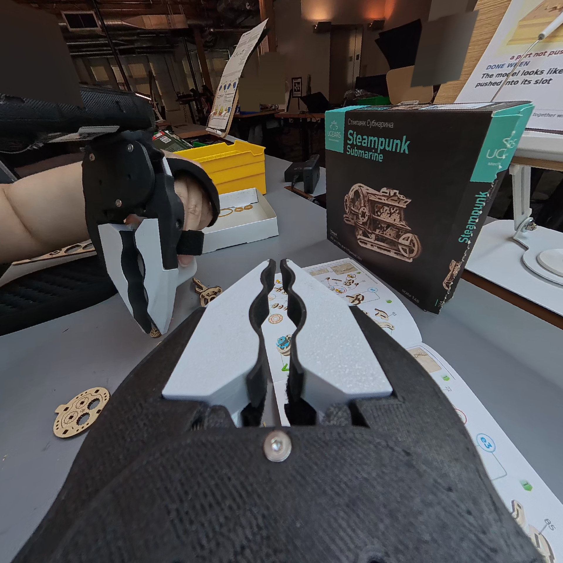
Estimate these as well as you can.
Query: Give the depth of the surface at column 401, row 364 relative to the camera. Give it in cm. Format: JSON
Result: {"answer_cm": 7}
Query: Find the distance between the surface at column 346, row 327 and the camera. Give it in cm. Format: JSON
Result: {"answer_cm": 9}
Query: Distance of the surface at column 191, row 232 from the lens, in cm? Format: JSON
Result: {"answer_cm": 21}
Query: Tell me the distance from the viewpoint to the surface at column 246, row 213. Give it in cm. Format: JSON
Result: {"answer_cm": 51}
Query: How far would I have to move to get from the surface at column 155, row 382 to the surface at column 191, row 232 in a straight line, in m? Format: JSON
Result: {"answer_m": 0.17}
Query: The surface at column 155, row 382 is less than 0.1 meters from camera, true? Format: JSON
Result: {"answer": true}
